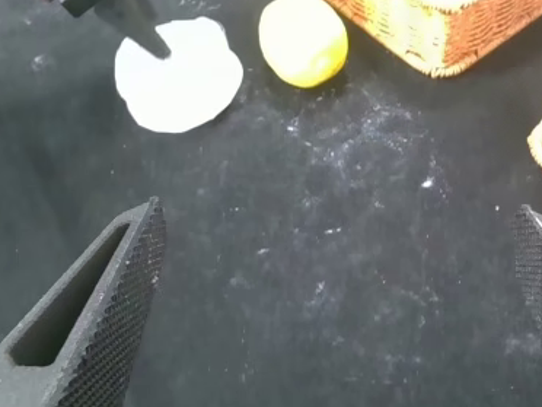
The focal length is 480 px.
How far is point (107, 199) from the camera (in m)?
0.375
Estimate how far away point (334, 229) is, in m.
0.329
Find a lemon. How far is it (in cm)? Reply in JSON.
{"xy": [302, 31], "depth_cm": 35.6}
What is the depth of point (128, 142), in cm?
40.0
